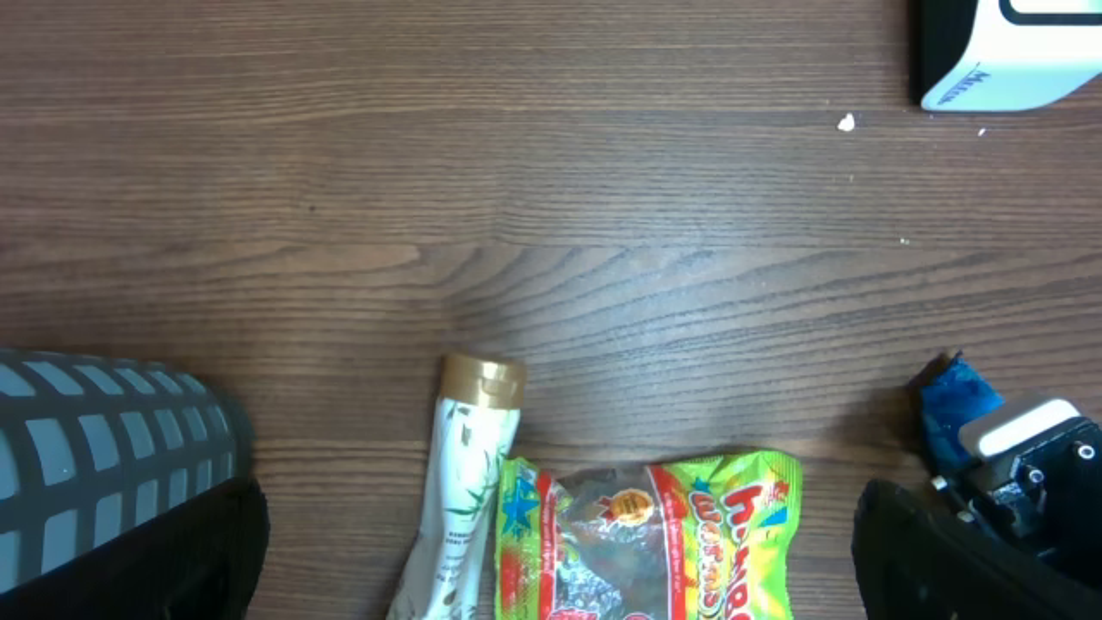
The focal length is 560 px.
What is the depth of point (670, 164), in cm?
36.1
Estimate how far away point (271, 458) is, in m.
0.346
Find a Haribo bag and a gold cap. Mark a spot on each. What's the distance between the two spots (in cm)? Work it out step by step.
Haribo bag: pixel (637, 543), depth ~ 30.6 cm
Gold cap: pixel (484, 379), depth ~ 30.3 cm
Offset in the image plane ~ 12.3 cm
Depth offset = 30.6 - 30.3 = 0.3 cm
Distance = sqrt(offset in the image plane**2 + depth offset**2) = sqrt(12.3**2 + 0.3**2) = 12.3 cm
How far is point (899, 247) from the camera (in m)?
0.359
